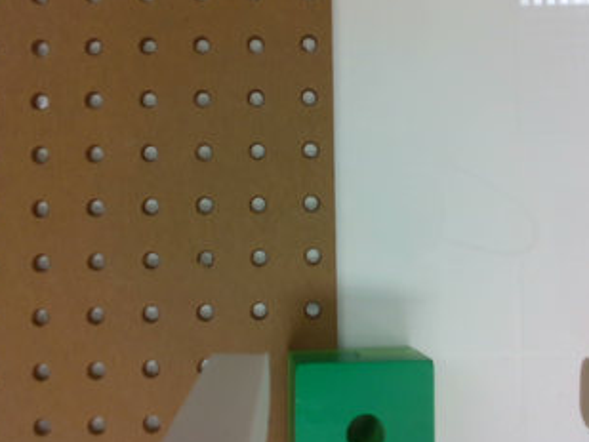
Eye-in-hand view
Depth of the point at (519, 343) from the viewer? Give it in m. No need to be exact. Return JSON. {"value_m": 0.28}
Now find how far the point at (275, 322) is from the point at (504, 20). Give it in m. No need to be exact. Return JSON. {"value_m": 0.18}
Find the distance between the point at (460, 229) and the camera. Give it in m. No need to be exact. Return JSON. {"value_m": 0.28}
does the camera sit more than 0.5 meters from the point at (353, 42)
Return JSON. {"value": false}
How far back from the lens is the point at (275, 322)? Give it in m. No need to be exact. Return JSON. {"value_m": 0.28}
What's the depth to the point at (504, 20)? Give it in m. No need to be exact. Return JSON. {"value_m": 0.28}
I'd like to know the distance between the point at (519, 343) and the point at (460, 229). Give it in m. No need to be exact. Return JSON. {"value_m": 0.06}
